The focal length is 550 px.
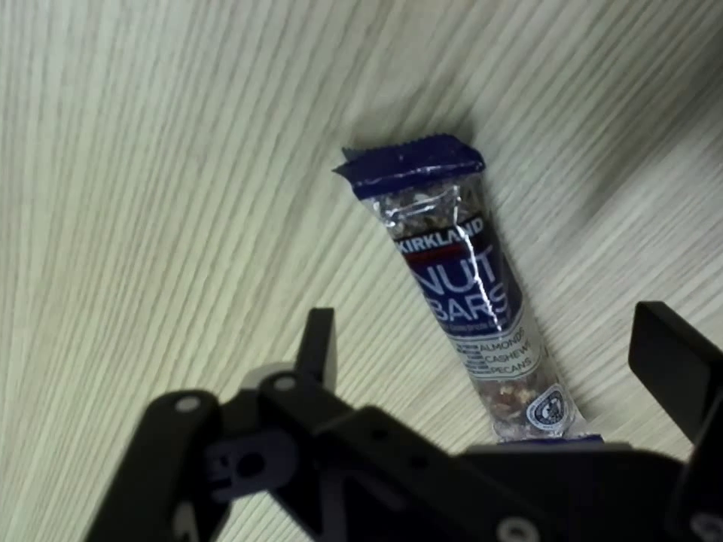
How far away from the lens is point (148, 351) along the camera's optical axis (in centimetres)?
25.5

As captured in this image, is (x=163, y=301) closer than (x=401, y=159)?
No

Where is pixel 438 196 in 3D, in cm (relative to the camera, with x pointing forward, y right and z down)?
(16.8, 2.4, -2.3)

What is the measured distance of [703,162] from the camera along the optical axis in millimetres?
169

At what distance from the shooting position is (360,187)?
6.87 inches

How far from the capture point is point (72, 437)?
30.2 cm

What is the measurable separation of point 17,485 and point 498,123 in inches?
13.64

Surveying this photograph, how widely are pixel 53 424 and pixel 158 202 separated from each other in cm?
16.4

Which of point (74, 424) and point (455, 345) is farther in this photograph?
point (74, 424)

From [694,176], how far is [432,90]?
0.089 m

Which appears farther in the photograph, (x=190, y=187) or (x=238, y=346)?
(x=238, y=346)

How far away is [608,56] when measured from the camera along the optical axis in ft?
0.510

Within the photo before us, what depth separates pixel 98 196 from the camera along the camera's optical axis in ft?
0.685

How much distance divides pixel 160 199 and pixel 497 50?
129mm

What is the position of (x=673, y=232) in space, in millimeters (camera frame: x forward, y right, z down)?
(184, 107, -13)

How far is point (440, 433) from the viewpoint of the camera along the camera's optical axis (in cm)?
26.0

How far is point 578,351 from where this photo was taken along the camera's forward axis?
21.9 cm

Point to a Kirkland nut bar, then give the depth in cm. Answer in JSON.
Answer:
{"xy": [473, 293], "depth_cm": 18.2}
